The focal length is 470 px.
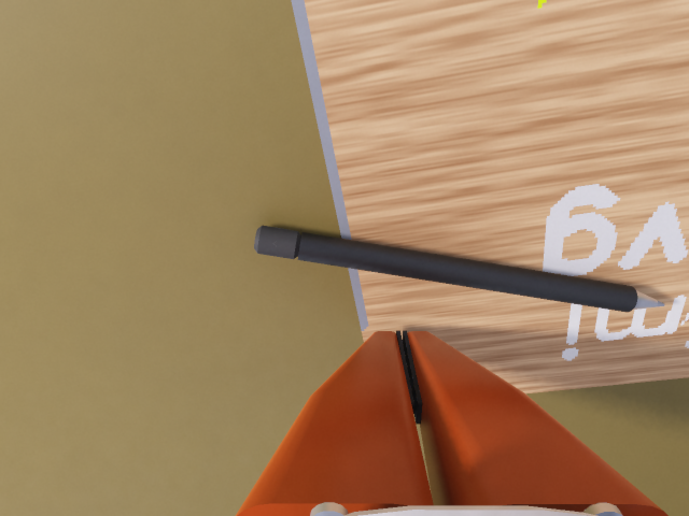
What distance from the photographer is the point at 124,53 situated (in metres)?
0.09

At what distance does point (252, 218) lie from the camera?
0.378 feet

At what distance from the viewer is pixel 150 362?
14.5cm

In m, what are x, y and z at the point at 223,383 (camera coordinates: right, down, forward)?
(-0.039, 0.040, 0.150)

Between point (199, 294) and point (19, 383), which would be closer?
point (199, 294)

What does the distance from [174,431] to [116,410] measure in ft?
0.07

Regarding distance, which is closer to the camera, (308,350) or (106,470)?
(308,350)

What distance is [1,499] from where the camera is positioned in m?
0.19

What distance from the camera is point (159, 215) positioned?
115 millimetres

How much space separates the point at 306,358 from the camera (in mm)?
143

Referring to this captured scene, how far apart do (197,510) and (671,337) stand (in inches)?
7.28

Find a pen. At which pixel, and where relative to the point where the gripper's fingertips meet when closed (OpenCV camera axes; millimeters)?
(449, 270), offset (10, -19, -15)

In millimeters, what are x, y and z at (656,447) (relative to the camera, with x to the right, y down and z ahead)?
(110, 67, 165)

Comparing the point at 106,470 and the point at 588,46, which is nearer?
the point at 588,46

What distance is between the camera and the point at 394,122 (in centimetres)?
10.1

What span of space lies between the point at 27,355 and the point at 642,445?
0.21m

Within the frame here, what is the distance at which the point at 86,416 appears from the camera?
6.32 inches

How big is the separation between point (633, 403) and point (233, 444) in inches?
5.36
